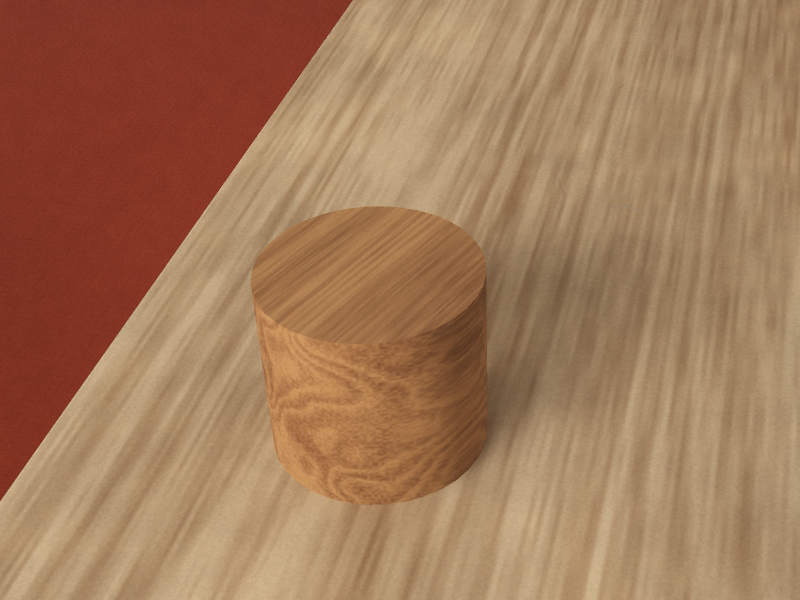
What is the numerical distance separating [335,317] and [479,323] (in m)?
0.031

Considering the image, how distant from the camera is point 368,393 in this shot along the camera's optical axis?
26.4 cm

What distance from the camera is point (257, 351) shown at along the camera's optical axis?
0.329 metres

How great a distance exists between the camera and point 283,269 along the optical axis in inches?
10.96

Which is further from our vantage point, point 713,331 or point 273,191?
point 273,191

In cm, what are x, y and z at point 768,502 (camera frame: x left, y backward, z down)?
(-8.0, -27.9, 4.4)

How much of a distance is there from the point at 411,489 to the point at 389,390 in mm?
30

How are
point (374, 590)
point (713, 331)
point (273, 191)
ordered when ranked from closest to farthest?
1. point (374, 590)
2. point (713, 331)
3. point (273, 191)

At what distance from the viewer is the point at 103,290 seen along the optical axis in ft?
5.294

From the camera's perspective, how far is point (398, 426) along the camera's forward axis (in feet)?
0.888

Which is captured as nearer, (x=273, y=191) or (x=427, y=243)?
(x=427, y=243)

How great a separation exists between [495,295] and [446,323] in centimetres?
8.4

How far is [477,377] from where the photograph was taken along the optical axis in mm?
280

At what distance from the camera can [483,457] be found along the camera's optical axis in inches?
11.58

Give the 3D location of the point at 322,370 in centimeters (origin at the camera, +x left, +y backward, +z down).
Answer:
(1.6, -26.3, 1.4)

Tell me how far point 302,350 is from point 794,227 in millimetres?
167

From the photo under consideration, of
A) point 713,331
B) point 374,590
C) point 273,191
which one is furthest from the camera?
point 273,191

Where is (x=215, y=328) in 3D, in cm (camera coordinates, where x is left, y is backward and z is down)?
(4.8, -33.7, 0.7)

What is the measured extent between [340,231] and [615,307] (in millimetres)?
86

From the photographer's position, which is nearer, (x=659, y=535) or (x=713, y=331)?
(x=659, y=535)

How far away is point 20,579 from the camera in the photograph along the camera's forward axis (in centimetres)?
27.1

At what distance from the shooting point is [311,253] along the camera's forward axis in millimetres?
283

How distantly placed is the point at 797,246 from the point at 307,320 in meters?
0.158
